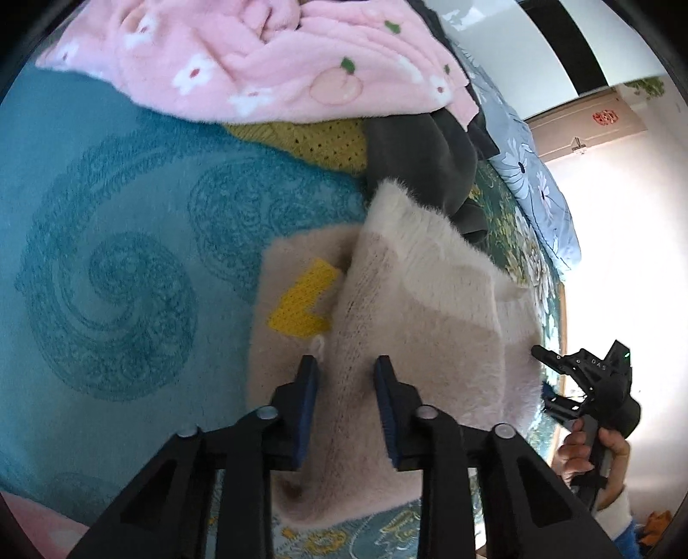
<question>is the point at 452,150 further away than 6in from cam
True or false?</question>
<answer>true</answer>
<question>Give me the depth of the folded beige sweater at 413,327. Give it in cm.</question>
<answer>14.6</answer>
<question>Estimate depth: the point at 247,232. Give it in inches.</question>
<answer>6.2</answer>
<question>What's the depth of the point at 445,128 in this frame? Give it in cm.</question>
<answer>22.2</answer>
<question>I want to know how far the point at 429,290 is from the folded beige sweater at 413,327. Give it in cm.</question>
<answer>3.0</answer>
